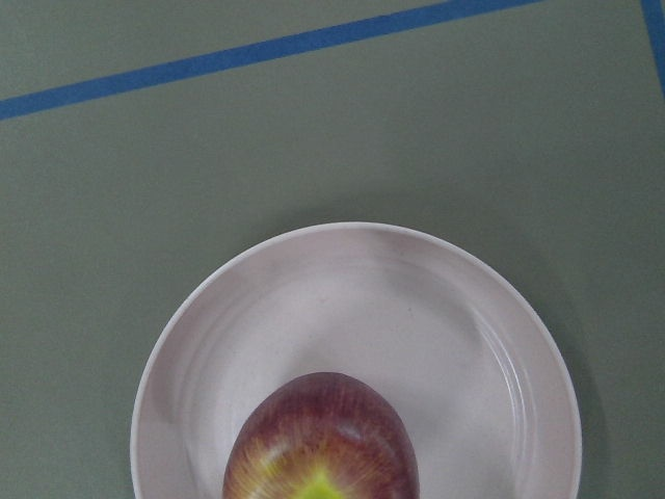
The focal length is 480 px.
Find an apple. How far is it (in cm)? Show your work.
Location: (324, 439)
Opposite edges: (239, 435), (406, 435)
Size in the image = 406 - 239 = 167 px
Real size ≈ 6.4 cm
Depth = focal length * real size / size in the image = 480 * 6.4 / 167 = 18.4 cm
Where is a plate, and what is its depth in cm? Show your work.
Location: (387, 306)
Opposite edges: (149, 360), (562, 360)
Size in the image = 562 - 149 = 413 px
Real size ≈ 18.7 cm
Depth = focal length * real size / size in the image = 480 * 18.7 / 413 = 21.7 cm
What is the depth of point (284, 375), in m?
0.239
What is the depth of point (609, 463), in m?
0.241
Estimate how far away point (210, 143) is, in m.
0.245
